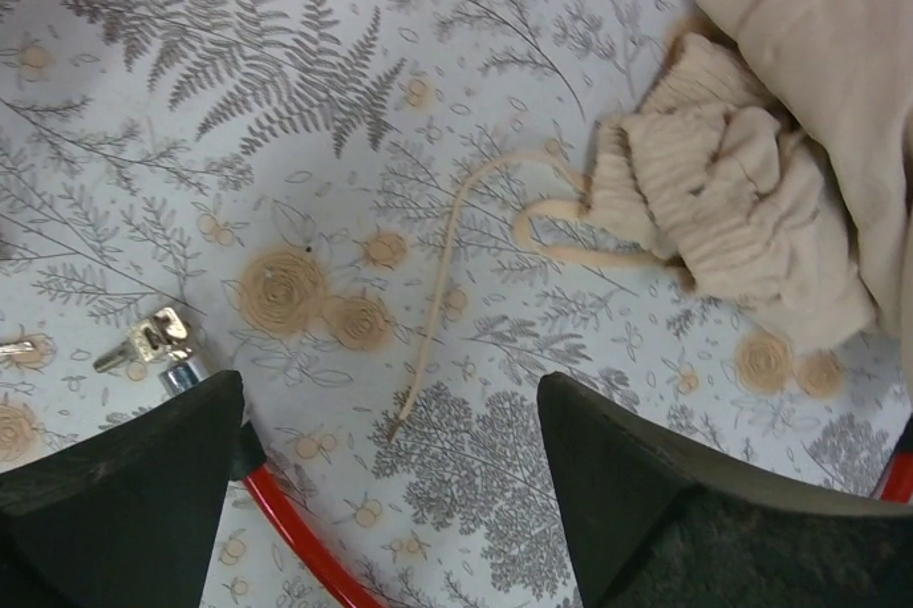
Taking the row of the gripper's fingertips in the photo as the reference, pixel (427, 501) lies below it.
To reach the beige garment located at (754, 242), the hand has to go right.
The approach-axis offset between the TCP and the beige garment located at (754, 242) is 11 cm.
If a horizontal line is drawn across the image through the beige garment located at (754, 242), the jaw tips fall below it.
